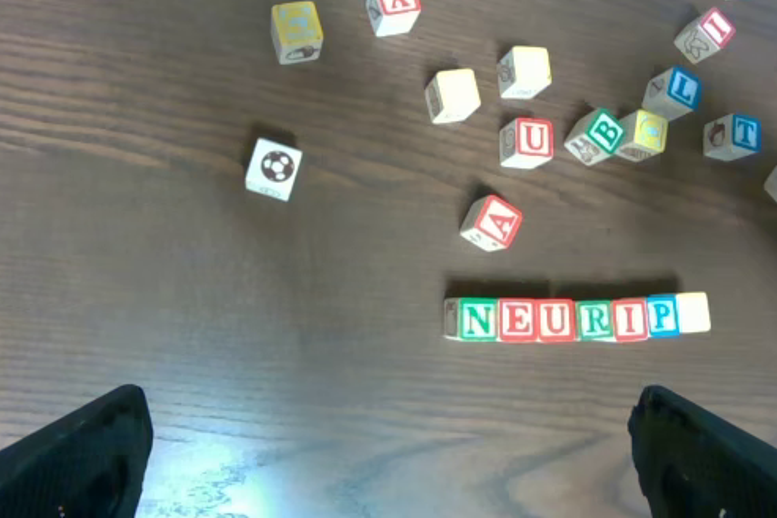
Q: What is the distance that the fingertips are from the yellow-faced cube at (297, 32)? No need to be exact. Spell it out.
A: three hundred twenty millimetres
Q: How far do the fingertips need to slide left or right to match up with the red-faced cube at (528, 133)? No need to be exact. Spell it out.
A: right: one hundred eight millimetres
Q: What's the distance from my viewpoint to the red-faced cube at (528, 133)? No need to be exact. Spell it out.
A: three hundred eighty-nine millimetres
